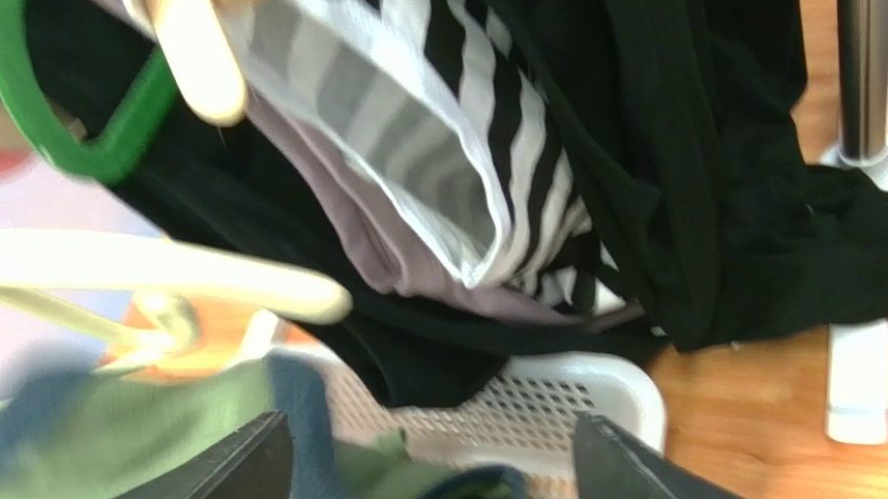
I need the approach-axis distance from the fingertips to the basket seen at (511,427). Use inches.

6.6in.

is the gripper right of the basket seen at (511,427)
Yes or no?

No.

